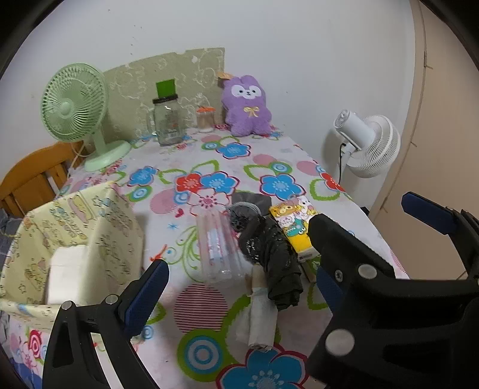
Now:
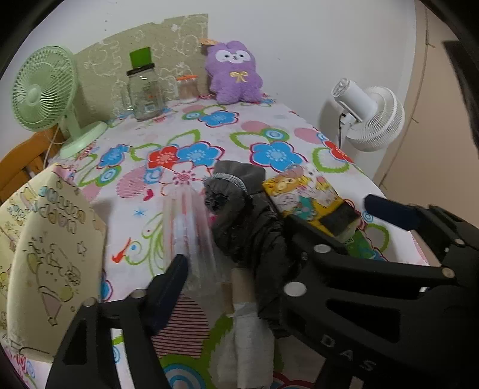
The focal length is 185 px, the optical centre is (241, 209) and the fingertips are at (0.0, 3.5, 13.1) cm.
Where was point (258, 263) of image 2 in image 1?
[268, 261]
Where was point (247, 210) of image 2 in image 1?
[261, 227]
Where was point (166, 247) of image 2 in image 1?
[203, 252]
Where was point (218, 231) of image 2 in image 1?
[243, 241]
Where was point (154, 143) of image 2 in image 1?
[179, 169]
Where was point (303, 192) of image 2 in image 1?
[297, 216]
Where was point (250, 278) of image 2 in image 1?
[263, 271]
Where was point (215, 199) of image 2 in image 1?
[239, 220]
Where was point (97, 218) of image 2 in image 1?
[139, 227]
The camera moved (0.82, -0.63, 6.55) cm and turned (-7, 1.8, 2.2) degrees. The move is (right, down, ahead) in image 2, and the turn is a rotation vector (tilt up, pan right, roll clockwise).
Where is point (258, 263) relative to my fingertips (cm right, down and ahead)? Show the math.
Same point in image 1: (268, 261)
Lens distortion: small
Corrected for the turn = (268, 261) rotated by (7, -1.8, -2.2) degrees = (263, 236)
Shift in y = 236 - 263 = -27 px
Pixels from centre = 236 - 209 = 27 px
Depth = (focal length * move down - pixels from centre * move ahead) / shift = (185 * (-0.63) - 27 * 6.55) / (-27) = (-116.55 - 176.85) / (-27) = -293.4 / (-27) = 10.9 cm
Right of the camera = (x - centre x) * depth / focal length = (258 - 241) * 10.9 / 185 = 1.0 cm
Down from the camera = (y - centre y) * depth / focal length = (263 - 209) * 10.9 / 185 = 3.2 cm
From the fingertips = (right, down, depth) - fingertips = (1.0, 3.2, 10.9) - (0.0, 3.5, 13.1) = (1.0, -0.3, -2.2) cm
Is that point where the fingertips would close? yes
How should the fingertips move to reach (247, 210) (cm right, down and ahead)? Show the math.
Same point in image 1: (261, 227)
Lens distortion: small
Corrected for the turn = (261, 227) rotated by (7, -1.8, -2.2) degrees = (255, 204)
Shift in x = 255 - 247 = 8 px, too small to triangulate
Depth by eye ≈ 12.5 cm
Right of the camera = (x - centre x) * depth / focal length = (247 - 241) * 12.5 / 185 = 0.4 cm
Down from the camera = (y - centre y) * depth / focal length = (210 - 209) * 12.5 / 185 = 0.1 cm
From the fingertips = (right, down, depth) - fingertips = (0.4, 0.1, 12.5) - (0.0, 3.5, 13.1) = (0.4, -3.4, -0.6) cm
Is that point where the fingertips would close? no
